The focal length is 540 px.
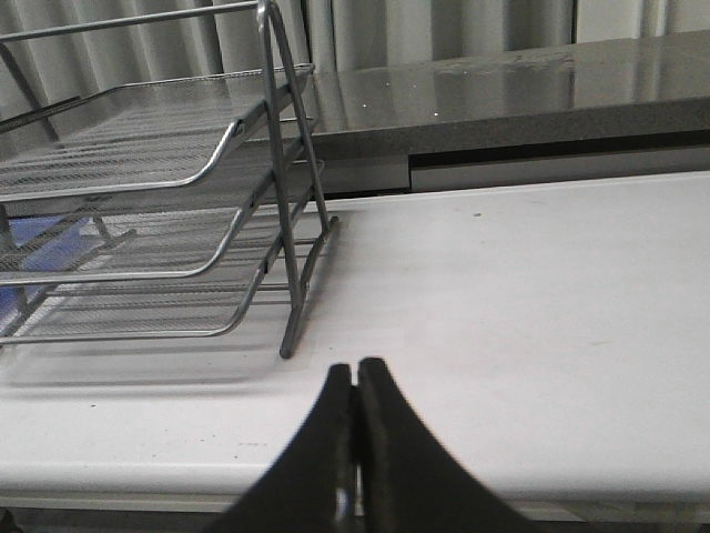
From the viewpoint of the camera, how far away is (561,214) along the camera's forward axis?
0.63 metres

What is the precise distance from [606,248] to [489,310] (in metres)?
0.16

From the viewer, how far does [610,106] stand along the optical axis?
26.50 inches

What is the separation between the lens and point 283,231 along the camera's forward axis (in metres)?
0.48

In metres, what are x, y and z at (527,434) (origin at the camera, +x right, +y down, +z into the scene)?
(0.111, 0.114, 0.347)

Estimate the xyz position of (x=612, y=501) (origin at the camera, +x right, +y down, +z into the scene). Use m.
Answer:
(0.150, 0.142, 0.315)

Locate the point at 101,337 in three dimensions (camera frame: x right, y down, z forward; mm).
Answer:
(-195, 65, 430)

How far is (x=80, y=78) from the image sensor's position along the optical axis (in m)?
1.47

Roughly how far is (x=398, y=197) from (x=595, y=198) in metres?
0.24

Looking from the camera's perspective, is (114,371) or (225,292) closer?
(114,371)

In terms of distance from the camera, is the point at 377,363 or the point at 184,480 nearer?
the point at 377,363

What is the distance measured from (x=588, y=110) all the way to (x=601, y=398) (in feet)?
1.41

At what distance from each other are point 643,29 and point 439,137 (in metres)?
0.76

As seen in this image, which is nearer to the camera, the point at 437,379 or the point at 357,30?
the point at 437,379

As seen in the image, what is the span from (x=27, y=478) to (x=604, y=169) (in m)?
0.69

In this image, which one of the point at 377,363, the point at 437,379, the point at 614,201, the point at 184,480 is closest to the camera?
the point at 377,363

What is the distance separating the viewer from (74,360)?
0.49 metres

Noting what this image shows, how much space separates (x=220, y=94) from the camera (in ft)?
2.24

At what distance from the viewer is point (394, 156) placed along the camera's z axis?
0.73 metres

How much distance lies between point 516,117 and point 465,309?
32.0 centimetres

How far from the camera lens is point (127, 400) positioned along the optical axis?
428 millimetres

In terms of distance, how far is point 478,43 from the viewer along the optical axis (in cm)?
129.3

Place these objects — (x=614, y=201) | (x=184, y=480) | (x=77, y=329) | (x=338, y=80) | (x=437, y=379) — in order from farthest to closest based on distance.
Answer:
(x=338, y=80) > (x=614, y=201) > (x=77, y=329) > (x=437, y=379) > (x=184, y=480)
